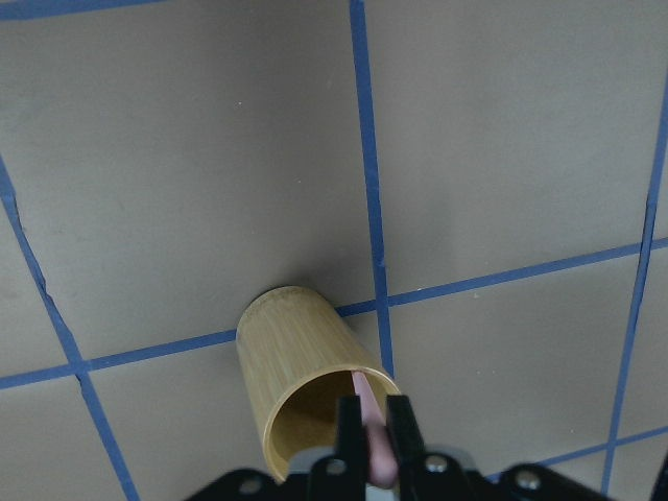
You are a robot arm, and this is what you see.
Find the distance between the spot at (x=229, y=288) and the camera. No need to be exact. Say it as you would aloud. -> thirty-six centimetres
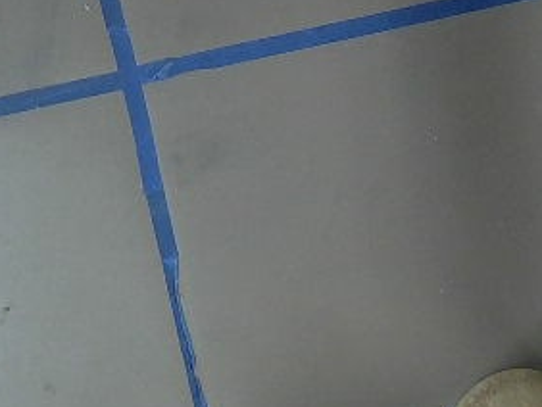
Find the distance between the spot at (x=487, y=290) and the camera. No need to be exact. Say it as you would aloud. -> fifty-two centimetres
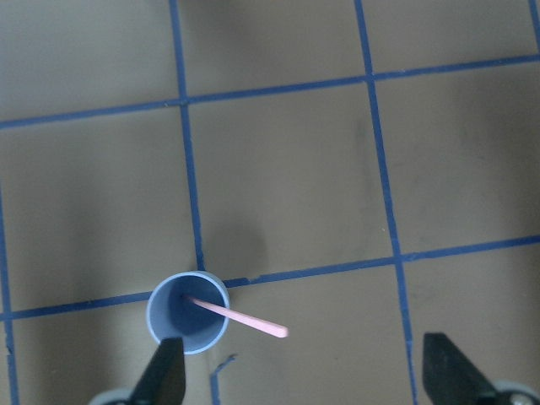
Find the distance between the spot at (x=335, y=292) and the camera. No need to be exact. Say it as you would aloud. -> forty-nine centimetres
